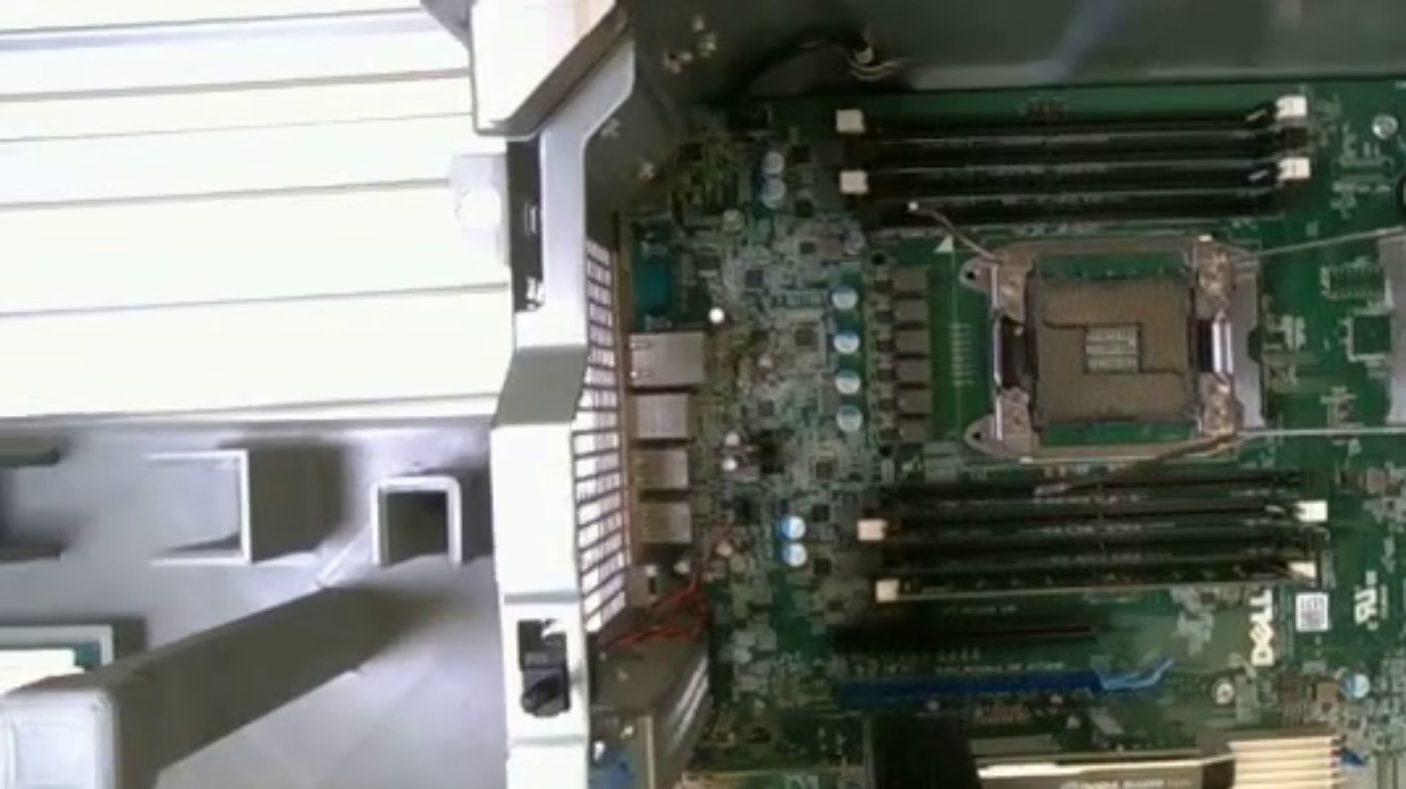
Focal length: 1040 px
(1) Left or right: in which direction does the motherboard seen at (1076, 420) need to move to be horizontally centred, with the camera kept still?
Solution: left
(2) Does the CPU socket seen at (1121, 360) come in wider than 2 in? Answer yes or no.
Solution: yes
